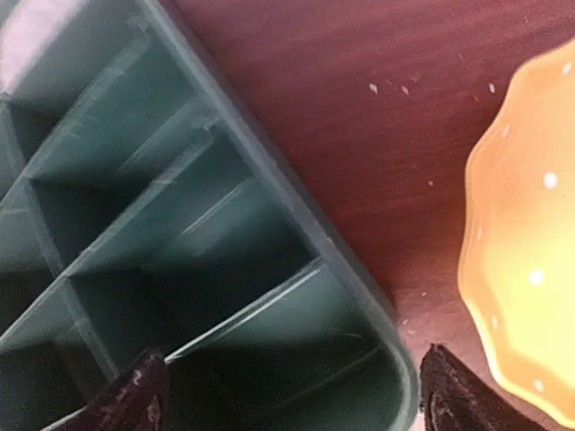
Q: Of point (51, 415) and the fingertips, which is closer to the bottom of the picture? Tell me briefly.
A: Point (51, 415) is closer to the bottom edge than the fingertips.
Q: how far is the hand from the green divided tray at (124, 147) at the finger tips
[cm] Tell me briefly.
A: The Euclidean distance from the gripper fingertips to the green divided tray at (124, 147) is 16.4cm.
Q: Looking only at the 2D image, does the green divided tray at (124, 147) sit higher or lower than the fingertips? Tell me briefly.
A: In the 2D image, the green divided tray at (124, 147) appears higher than the fingertips.
